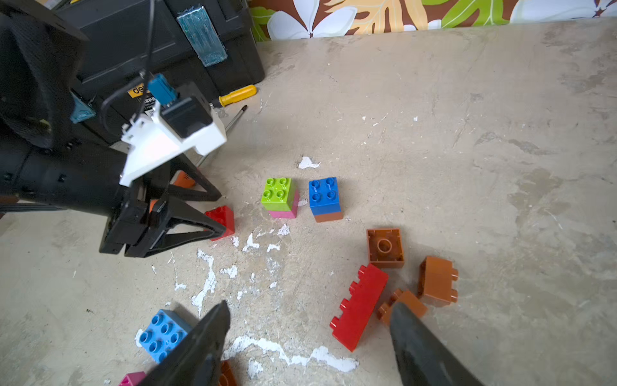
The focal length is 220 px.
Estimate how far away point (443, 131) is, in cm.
28.6
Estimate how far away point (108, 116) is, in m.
0.40
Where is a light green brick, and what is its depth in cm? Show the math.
Position in the image: (279, 190)
Endpoints: (276, 210), (280, 178)
Apparent span = √((280 − 276)² + (210 − 178)²) = 32 px
Physical span ≈ 3.6 cm
Distance from the camera = focal length × physical span / apparent span = 220 × 3.6 / 32 = 24.8 cm
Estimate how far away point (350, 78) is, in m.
0.39
